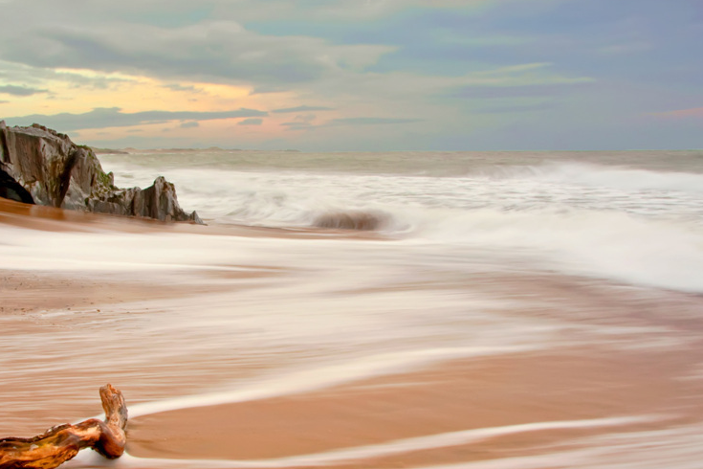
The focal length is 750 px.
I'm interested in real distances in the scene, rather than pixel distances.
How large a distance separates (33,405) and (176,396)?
638 mm

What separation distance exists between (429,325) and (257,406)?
244 cm

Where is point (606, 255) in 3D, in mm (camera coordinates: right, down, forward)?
(3655, 321, 11313)

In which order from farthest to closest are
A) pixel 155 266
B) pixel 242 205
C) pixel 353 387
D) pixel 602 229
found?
pixel 242 205
pixel 602 229
pixel 155 266
pixel 353 387

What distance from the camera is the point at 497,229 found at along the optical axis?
15.5 metres

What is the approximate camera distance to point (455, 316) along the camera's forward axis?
5971 mm

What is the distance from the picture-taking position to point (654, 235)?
40.6 ft

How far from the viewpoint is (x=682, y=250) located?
10850 millimetres

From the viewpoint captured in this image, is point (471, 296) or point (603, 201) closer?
point (471, 296)

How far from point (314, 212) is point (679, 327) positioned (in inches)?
580

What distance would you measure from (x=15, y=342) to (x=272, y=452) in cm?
249

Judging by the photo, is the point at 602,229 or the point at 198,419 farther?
the point at 602,229

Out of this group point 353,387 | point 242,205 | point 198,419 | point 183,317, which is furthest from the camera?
point 242,205

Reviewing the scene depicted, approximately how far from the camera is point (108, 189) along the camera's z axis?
15894 mm

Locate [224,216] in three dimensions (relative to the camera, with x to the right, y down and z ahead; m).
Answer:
(-3.58, -0.50, 20.82)

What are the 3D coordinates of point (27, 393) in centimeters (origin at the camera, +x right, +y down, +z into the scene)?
(-151, 74, 329)

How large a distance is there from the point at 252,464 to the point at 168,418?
0.61 metres

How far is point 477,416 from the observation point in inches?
132

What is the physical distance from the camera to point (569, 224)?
48.9ft

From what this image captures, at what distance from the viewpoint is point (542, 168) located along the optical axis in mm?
37807

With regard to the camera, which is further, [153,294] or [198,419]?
[153,294]

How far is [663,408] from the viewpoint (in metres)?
3.68

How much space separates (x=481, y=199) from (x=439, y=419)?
1728 cm
